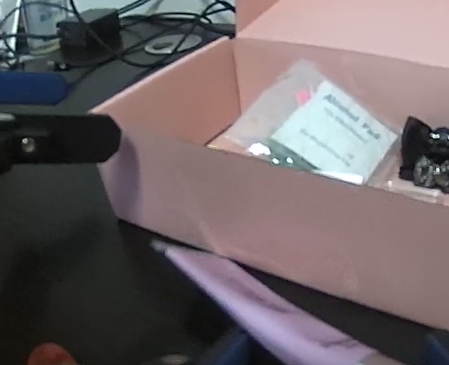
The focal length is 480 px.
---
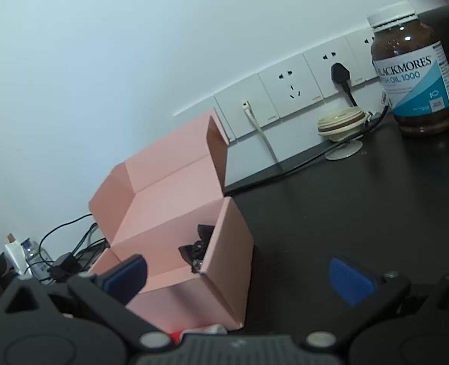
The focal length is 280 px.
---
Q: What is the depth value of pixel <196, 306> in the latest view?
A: 6.8 inches
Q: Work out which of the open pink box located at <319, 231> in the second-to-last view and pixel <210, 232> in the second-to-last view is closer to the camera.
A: The open pink box located at <319, 231> in the second-to-last view
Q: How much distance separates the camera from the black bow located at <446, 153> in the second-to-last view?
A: 8.5 inches
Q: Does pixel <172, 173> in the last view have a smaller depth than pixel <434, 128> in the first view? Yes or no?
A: No
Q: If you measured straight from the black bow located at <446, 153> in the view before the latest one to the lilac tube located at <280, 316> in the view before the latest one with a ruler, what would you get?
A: 5.1 inches
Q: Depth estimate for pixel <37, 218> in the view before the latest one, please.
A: 10.0 inches
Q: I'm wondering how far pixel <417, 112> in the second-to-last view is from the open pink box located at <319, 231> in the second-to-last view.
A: 4.4 inches
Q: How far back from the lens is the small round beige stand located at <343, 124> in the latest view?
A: 15.4 inches
